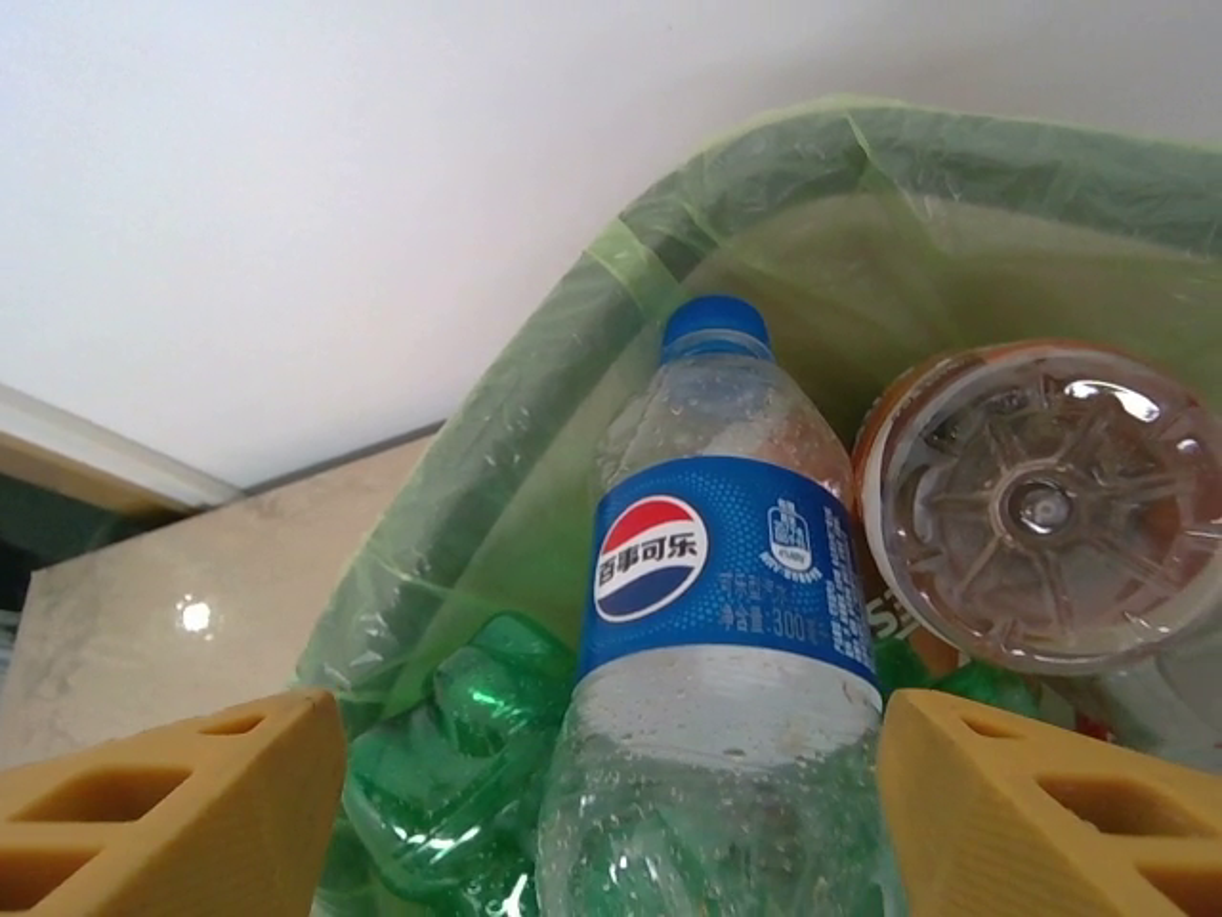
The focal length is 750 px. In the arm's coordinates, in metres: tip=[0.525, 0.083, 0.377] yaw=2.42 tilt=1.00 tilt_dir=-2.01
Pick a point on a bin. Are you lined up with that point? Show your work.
Bin: pixel (892, 234)
Where the gripper would land if lowered straight down: (681, 747)
Gap right in the picture ≈ 0.046 m
Gap up in the picture ≈ 0.129 m
Picture right, in the arm's axes = (cos(yaw), sin(yaw)) = (cos(2.42), sin(2.42)) = (-0.751, 0.661)
Picture up, in the arm's axes = (-sin(yaw), cos(yaw)) = (-0.661, -0.751)
Move = gap right * picture right + gap up * picture up = 0.046 * (-0.751, 0.661) + 0.129 * (-0.661, -0.751) = (-0.120, -0.066) m
New position = tip + move = (0.525, 0.083) + (-0.120, -0.066) = (0.405, 0.017) m
Distance to move = sqrt((-0.120)^2 + (-0.066)^2) = 0.137 m
Lined up (within 0.02 m)? 0.137 >= 0.02, so no
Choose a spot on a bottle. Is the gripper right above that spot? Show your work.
Bottle: pixel (711, 784)
Where the gripper would land if lowered straight down: (681, 747)
Gap right in the picture ≈ 0.005 m
Gap up in the picture ≈ -0.005 m
Picture right, in the arm's axes = (cos(yaw), sin(yaw)) = (cos(2.42), sin(2.42)) = (-0.751, 0.661)
Picture up, in the arm's axes = (-sin(yaw), cos(yaw)) = (-0.661, -0.751)
Move = gap right * picture right + gap up * picture up = 0.005 * (-0.751, 0.661) + (-0.005) * (-0.661, -0.751) = (0.000, 0.007) m
New position = tip + move = (0.525, 0.083) + (0.000, 0.007) = (0.525, 0.090) m
Distance to move = sqrt(0.000^2 + 0.007^2) = 0.007 m
Lined up (within 0.02 m)? 0.007 < 0.02, so yes
